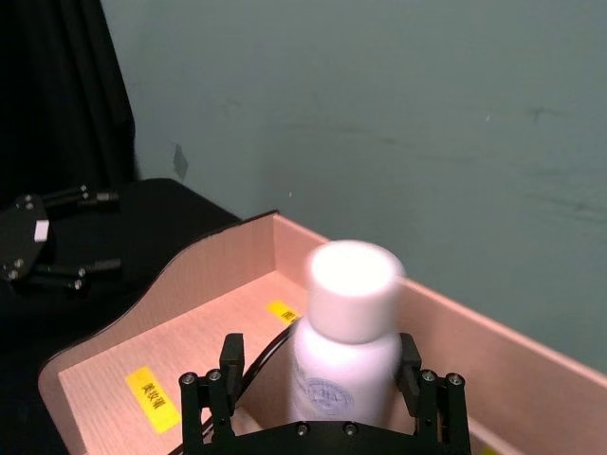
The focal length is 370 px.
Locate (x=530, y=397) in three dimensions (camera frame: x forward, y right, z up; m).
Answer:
(0.181, 0.112, -0.083)

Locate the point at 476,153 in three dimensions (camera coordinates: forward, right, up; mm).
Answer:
(296, 140, 60)

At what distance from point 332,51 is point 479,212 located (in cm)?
21.1

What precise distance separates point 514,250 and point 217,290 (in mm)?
238

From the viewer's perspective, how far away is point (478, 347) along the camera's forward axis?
195mm

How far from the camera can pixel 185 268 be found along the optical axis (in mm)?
266

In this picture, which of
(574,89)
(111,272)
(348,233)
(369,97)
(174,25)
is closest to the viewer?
(574,89)

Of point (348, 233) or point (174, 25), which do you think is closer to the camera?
point (348, 233)

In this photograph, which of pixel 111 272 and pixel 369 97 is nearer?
pixel 111 272

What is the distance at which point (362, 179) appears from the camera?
1.297 ft

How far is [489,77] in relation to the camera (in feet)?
0.888

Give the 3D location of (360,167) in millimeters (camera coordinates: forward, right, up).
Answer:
(391, 62, 63)

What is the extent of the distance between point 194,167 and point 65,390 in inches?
20.61

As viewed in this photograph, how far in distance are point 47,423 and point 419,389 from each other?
0.301 metres

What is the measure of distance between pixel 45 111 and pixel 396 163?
0.818 metres

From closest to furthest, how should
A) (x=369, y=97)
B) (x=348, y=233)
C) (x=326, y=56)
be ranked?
(x=369, y=97) → (x=326, y=56) → (x=348, y=233)

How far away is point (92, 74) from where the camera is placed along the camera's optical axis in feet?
2.609

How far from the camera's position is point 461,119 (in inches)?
11.68

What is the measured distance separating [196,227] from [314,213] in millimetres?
215

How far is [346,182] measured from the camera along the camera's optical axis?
0.413 m

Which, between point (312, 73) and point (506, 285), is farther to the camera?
point (312, 73)

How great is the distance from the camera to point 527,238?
286 mm

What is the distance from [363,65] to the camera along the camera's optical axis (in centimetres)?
34.9
